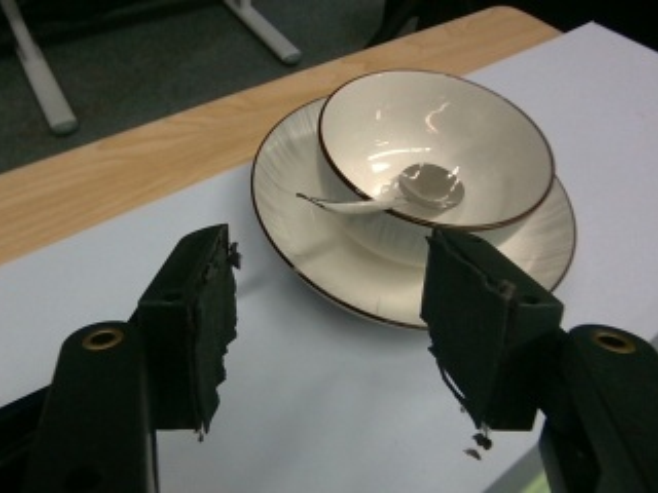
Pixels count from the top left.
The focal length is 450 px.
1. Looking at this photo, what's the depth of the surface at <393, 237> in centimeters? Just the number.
20.2
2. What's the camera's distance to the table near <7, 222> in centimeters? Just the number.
26.9
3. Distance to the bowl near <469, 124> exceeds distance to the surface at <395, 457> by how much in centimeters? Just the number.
5.6
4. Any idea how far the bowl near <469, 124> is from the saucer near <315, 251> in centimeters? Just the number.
11.1
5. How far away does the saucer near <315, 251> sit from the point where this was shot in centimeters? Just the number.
25.0
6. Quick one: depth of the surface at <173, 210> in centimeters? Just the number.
26.7
